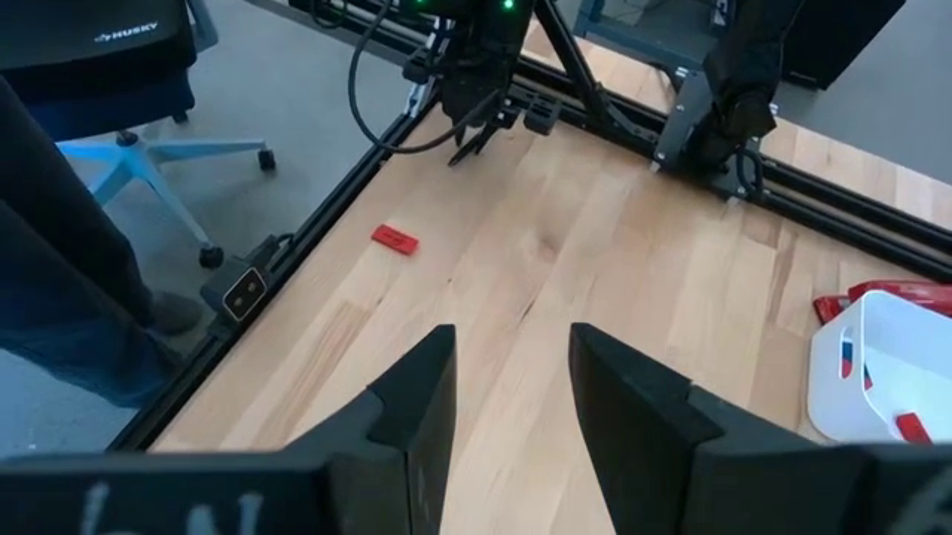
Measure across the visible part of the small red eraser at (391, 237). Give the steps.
Actual span ≈ 4.9 cm
Opposite edges: (376, 231), (415, 248)
Span in the image = √((415 − 376)² + (248 − 231)²) = 43 px
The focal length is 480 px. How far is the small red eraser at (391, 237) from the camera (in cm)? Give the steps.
Distance from the camera = focal length × actual span ÷ span in the image = 480 × 4.9 ÷ 43 = 54.7 cm
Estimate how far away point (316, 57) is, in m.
1.90
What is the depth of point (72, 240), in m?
0.88
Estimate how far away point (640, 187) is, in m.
0.62
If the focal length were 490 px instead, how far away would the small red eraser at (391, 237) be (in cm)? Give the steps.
Distance from the camera = focal length × actual span ÷ span in the image = 490 × 4.9 ÷ 43 = 55.8 cm
